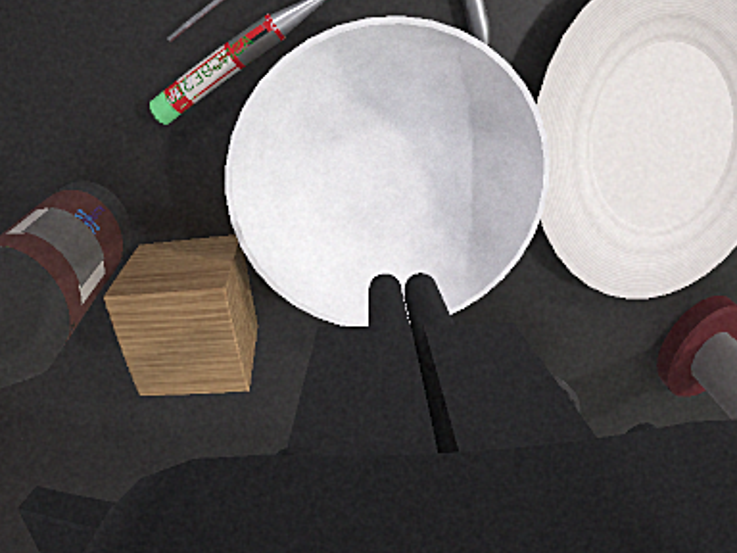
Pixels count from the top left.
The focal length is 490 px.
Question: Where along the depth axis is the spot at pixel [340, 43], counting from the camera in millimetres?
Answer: 188

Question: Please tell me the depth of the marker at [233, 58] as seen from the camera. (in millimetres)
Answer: 197

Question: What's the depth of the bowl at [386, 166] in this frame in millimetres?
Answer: 240

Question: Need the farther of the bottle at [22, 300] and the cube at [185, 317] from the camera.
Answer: cube

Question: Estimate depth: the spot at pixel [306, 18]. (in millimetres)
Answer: 205

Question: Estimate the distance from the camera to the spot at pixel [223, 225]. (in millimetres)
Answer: 250

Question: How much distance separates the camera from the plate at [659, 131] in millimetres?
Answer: 246

